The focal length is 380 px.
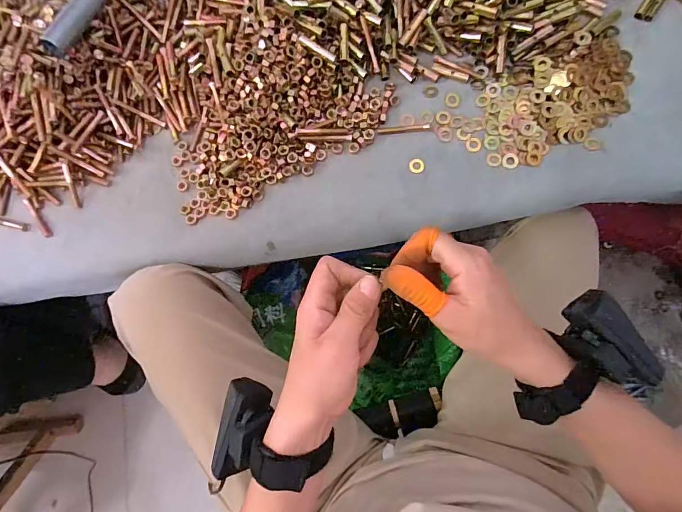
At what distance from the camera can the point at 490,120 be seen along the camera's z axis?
0.420m

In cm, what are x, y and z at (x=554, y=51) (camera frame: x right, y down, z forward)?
(23.4, -22.3, 41.6)

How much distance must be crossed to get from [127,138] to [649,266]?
0.918 metres

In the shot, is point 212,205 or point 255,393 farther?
point 212,205

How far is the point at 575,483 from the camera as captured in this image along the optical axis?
38.5 centimetres

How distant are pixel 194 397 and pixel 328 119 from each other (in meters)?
0.330

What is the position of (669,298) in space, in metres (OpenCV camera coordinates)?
(0.646, 0.083, 0.742)

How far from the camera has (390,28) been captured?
1.406 feet

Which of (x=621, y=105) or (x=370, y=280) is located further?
(x=621, y=105)

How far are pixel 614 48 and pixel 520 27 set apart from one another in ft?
0.353

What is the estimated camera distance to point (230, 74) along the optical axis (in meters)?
0.422

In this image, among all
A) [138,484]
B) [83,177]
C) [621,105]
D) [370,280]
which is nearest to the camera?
[370,280]

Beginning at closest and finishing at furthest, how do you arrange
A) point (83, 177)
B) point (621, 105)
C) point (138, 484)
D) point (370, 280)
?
point (370, 280) → point (621, 105) → point (83, 177) → point (138, 484)

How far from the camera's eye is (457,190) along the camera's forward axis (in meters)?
0.419

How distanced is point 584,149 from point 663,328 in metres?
0.592

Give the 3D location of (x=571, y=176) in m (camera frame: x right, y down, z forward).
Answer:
(0.249, -0.086, 0.409)

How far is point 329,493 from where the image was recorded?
384 mm

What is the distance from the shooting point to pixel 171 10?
482 millimetres

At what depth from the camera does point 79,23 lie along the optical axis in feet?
1.418

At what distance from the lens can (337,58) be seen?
421mm

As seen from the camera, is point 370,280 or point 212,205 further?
point 212,205

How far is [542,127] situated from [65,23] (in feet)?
1.713

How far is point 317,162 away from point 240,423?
276 millimetres
